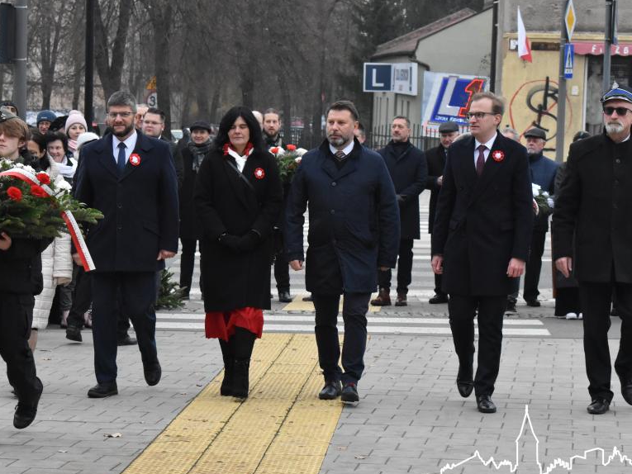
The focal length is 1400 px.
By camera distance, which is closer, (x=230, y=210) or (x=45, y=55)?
(x=230, y=210)

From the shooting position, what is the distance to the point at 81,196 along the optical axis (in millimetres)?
9488

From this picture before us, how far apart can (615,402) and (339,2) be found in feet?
192

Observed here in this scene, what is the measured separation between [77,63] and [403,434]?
26.8 m

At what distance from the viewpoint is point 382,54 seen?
62.7 m

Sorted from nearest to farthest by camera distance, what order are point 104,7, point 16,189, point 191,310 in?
point 16,189 → point 191,310 → point 104,7

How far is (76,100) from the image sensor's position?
136ft

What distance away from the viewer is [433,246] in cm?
967

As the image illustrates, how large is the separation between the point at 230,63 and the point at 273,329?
22461 millimetres

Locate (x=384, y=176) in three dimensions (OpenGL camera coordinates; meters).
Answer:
(0.46, 0.41, -9.39)

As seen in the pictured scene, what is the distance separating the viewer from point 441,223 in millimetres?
9549

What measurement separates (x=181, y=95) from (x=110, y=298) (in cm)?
3922

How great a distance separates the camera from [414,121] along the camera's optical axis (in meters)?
59.2

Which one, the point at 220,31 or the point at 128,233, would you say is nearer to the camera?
the point at 128,233

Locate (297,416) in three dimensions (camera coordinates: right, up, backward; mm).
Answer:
(-115, -1129, -8827)

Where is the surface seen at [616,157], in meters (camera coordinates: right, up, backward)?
(1.92, 0.51, -9.03)

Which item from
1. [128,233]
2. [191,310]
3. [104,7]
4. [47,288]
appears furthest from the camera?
[104,7]

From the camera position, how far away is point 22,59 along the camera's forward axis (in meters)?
18.5

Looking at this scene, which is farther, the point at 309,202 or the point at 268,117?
the point at 268,117

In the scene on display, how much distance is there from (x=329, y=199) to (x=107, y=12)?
24426 mm

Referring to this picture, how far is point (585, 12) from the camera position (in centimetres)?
3512

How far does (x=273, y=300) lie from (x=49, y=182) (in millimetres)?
8277

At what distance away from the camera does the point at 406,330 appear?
13634mm
